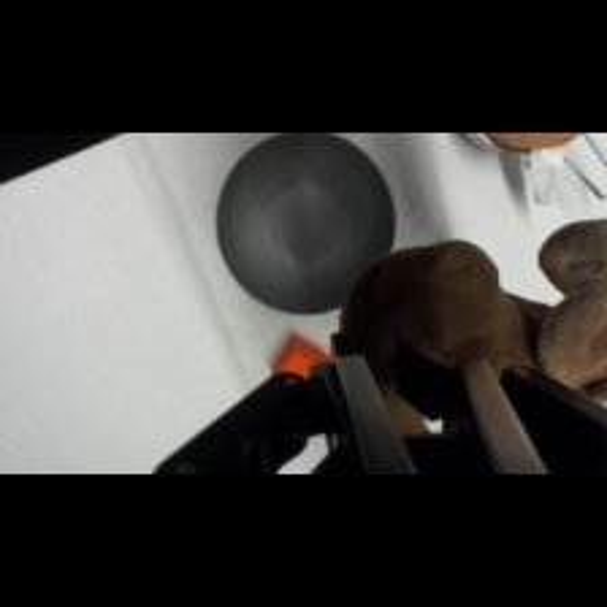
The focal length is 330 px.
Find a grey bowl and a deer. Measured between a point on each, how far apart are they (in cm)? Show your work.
Grey bowl: at (304, 220), depth ~ 37.4 cm
Deer: at (448, 304), depth ~ 13.8 cm
Gap across the image ~ 11.5 cm
Depth gap = 37.4 - 13.8 = 23.6 cm
Total distance = sqrt(gap across the image**2 + depth gap**2) = sqrt(11.5**2 + 23.6**2) = 26.3 cm
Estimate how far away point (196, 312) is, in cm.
40.1
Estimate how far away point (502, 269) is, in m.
0.40
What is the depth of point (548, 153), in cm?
31.3
